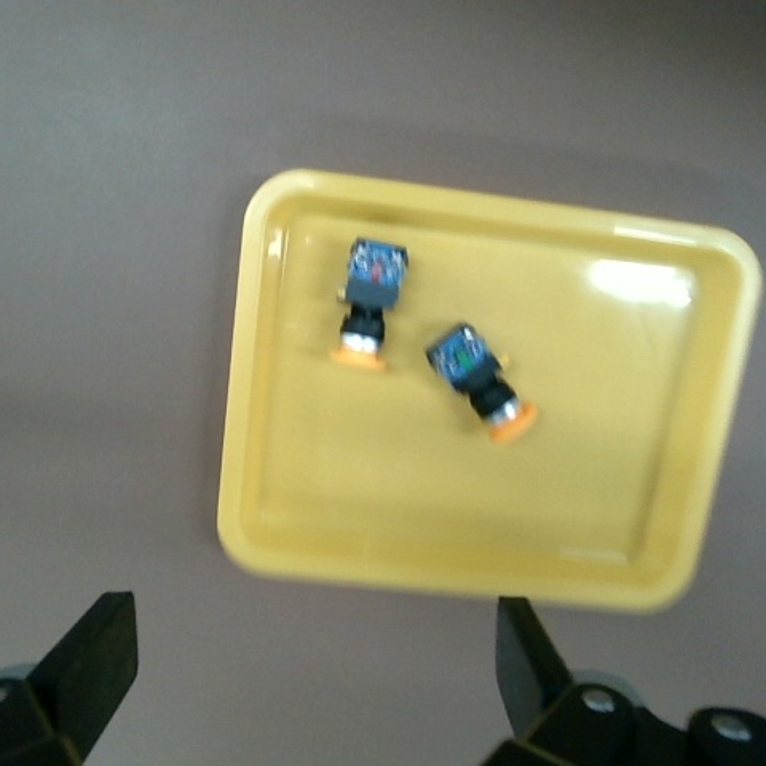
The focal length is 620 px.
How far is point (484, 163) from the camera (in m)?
0.40
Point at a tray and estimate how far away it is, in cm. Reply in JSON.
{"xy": [487, 511], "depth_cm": 44.9}
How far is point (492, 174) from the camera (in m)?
0.41
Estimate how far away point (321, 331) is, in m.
0.42
